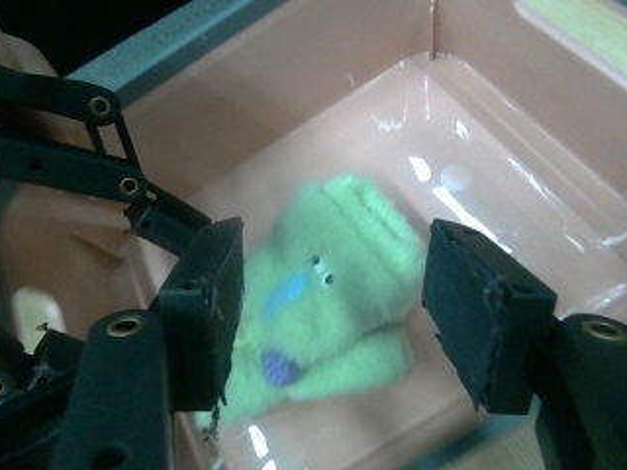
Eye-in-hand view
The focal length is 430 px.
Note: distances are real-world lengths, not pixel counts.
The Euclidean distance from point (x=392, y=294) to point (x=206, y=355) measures 3.9 inches.
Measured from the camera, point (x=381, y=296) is 6.3 inches away.
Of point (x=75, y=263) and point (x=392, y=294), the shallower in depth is point (x=392, y=294).
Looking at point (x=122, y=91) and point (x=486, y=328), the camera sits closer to point (x=486, y=328).
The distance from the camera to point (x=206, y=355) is 2.8 inches.
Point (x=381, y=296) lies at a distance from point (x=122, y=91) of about 5.8 inches.
